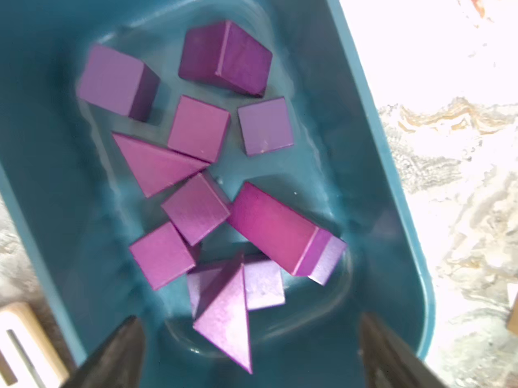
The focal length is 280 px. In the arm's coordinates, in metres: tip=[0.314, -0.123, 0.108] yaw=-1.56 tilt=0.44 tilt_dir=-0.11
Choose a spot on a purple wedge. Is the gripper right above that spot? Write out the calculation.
Purple wedge: pixel (226, 322)
Going straight down, the gripper lands at: (246, 269)
Offset right in the picture ≈ -0.010 m
Offset up in the picture ≈ -0.026 m
Picture right, in the arm's axes = (cos(yaw), sin(yaw)) = (cos(-1.56), sin(-1.56)) = (0.011, -1.000)
Picture up, in the arm's axes = (-sin(yaw), cos(yaw)) = (1.000, 0.011)
Move = offset right × picture right + offset up × picture up = -0.010 × (0.011, -1.000) + (-0.026) × (1.000, 0.011) = (-0.026, 0.010) m
New position = tip + move = (0.314, -0.123) + (-0.026, 0.010) = (0.288, -0.113) m
Length of the move = √((-0.026)² + 0.010²) = 0.028 m
Lined up (within 0.02 m)? 0.028 ≥ 0.02, so no
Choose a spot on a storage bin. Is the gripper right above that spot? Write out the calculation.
Storage bin: pixel (6, 98)
Going straight down, the gripper lands at: (246, 269)
Offset right in the picture ≈ -0.111 m
Offset up in the picture ≈ 0.081 m
Picture right, in the arm's axes = (cos(yaw), sin(yaw)) = (cos(-1.56), sin(-1.56)) = (0.011, -1.000)
Picture up, in the arm's axes = (-sin(yaw), cos(yaw)) = (1.000, 0.011)
Move = offset right × picture right + offset up × picture up = -0.111 × (0.011, -1.000) + 0.081 × (1.000, 0.011) = (0.080, 0.112) m
New position = tip + move = (0.314, -0.123) + (0.080, 0.112) = (0.394, -0.011) m
Length of the move = √(0.080² + 0.112²) = 0.138 m
Lined up (within 0.02 m)? 0.138 ≥ 0.02, so no
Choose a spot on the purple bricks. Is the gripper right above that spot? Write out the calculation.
Purple bricks: pixel (200, 127)
Going straight down, the gripper lands at: (246, 269)
Offset right in the picture ≈ -0.024 m
Offset up in the picture ≈ 0.070 m
Picture right, in the arm's axes = (cos(yaw), sin(yaw)) = (cos(-1.56), sin(-1.56)) = (0.011, -1.000)
Picture up, in the arm's axes = (-sin(yaw), cos(yaw)) = (1.000, 0.011)
Move = offset right × picture right + offset up × picture up = -0.024 × (0.011, -1.000) + 0.070 × (1.000, 0.011) = (0.070, 0.025) m
New position = tip + move = (0.314, -0.123) + (0.070, 0.025) = (0.384, -0.098) m
Length of the move = √(0.070² + 0.025²) = 0.074 m
Lined up (within 0.02 m)? 0.074 ≥ 0.02, so no
